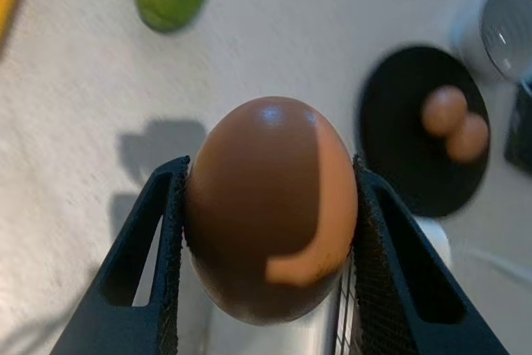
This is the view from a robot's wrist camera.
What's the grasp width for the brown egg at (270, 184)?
Roughly 3.9 centimeters.
